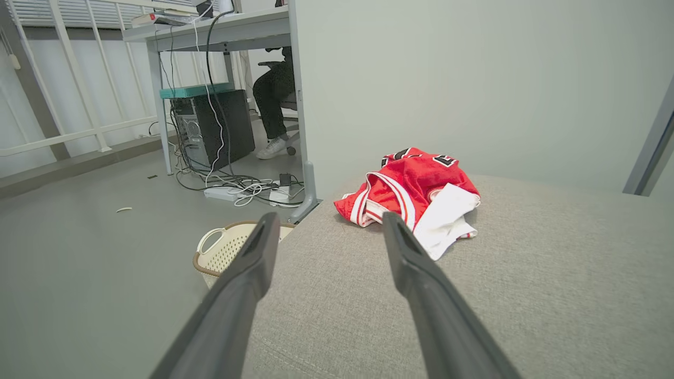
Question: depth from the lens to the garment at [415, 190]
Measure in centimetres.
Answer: 35.6

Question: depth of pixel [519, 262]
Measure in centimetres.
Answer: 27.8

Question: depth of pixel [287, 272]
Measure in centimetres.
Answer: 30.8

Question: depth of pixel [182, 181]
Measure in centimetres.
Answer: 161.7

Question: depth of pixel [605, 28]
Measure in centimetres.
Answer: 53.9

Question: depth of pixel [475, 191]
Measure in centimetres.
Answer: 36.0

